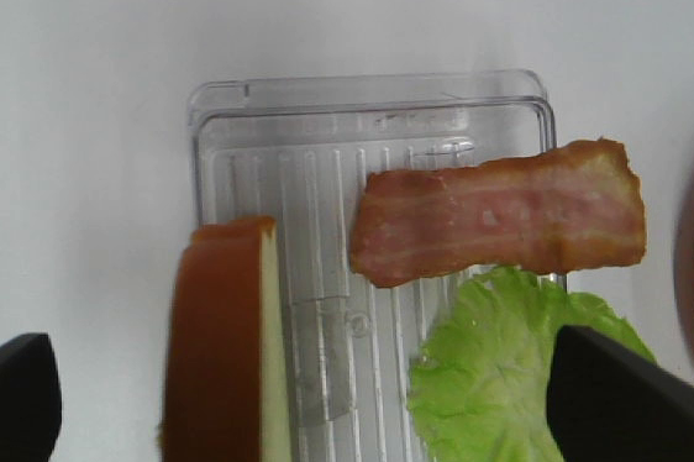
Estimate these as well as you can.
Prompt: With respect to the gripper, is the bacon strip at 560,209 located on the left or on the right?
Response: Should be right.

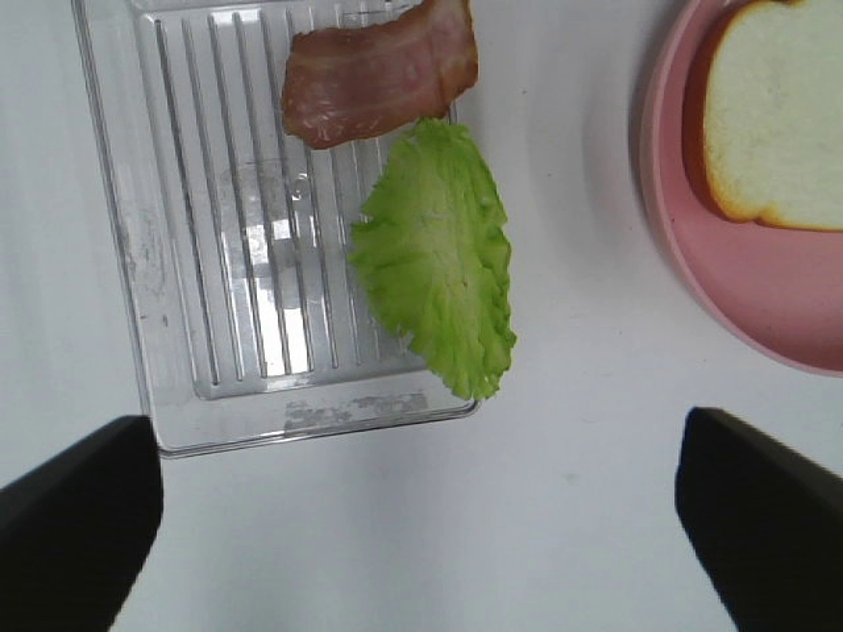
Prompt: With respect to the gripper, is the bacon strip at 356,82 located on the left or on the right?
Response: Should be left.

